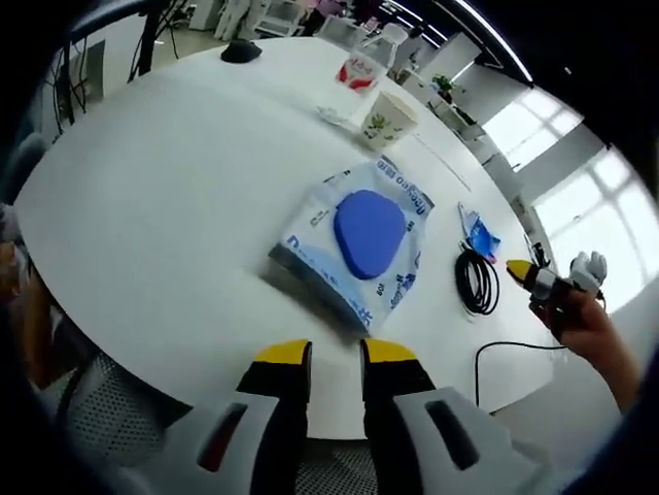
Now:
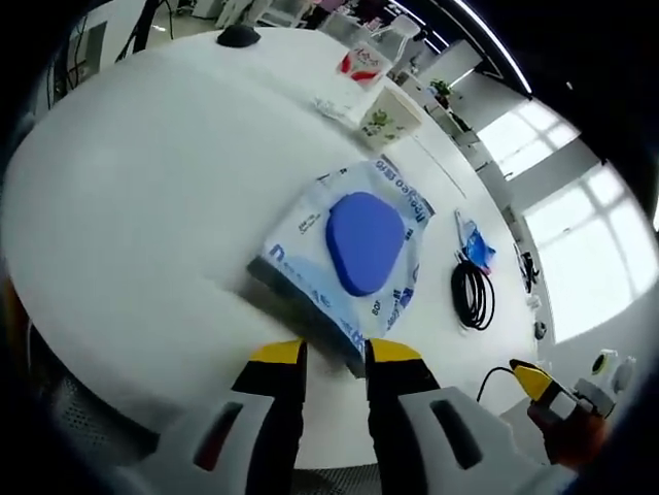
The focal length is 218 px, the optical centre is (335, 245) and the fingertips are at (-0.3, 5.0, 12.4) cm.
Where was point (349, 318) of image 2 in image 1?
[356, 297]
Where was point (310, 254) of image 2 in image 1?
[321, 243]
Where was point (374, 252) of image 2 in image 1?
[377, 241]
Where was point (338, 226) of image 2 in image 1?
[344, 220]
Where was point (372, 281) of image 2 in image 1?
[376, 266]
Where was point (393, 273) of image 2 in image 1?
[396, 260]
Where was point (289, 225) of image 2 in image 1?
[302, 220]
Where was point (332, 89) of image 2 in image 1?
[332, 96]
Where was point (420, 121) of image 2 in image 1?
[416, 121]
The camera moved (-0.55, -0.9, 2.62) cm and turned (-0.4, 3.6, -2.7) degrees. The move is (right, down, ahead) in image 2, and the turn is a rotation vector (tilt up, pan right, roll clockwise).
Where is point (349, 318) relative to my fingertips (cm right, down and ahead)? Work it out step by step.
In image 1: (356, 297)
Lens distortion: small
With the camera's turn undone = (356, 297) rotated by (0.4, -3.6, 2.7) degrees = (340, 296)
Parallax in y = 296 - 318 = -22 px
Pixels from centre = 296 - 245 = 51 px
Depth = (focal length * move down - pixels from centre * move ahead) / parallax = (218 * (-0.9) - 51 * 2.62) / (-22) = (-196.2 - 133.62) / (-22) = -329.82 / (-22) = 15.0 cm
Right of the camera ~ 1.0 cm
Down from the camera ~ 5.2 cm
Offset = (right, down, depth) - fingertips = (1.0, 5.2, 15.0) - (-0.3, 5.0, 12.4) = (1.3, 0.2, 2.6) cm
Would closing now pinch that exact spot? no
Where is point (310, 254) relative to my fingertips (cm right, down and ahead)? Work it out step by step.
In image 1: (321, 243)
Lens distortion: too large to triangulate
Estimated depth ~ 14.6 cm
Right of the camera = (x - centre x) * depth / focal length = (310 - 335) * 14.6 / 218 = -1.7 cm
Down from the camera = (y - centre y) * depth / focal length = (254 - 245) * 14.6 / 218 = 0.6 cm
Offset = (right, down, depth) - fingertips = (-1.7, 0.6, 14.6) - (-0.3, 5.0, 12.4) = (-1.4, -4.4, 2.2) cm
Would closing now pinch that exact spot? no
